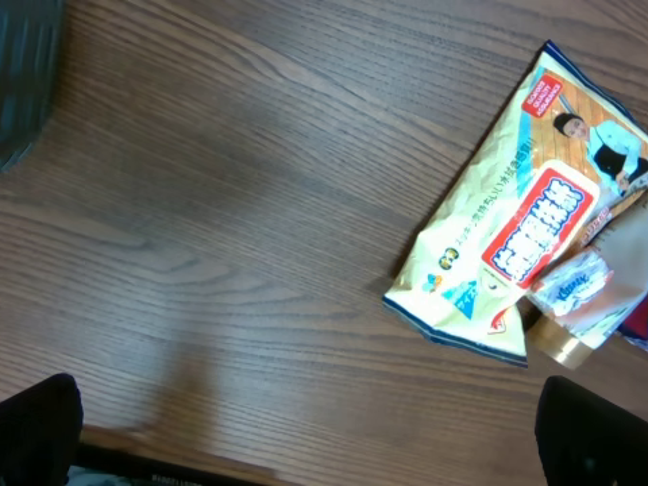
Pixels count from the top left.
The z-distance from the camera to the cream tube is 35.5 centimetres.
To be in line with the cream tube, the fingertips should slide 23.2 centimetres to the right.
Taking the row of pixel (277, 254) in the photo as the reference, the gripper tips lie below it.
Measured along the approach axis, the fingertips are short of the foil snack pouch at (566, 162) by 25.8 centimetres.
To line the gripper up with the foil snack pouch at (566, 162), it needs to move 20.2 centimetres to the right.
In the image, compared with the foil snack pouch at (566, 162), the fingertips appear lower.
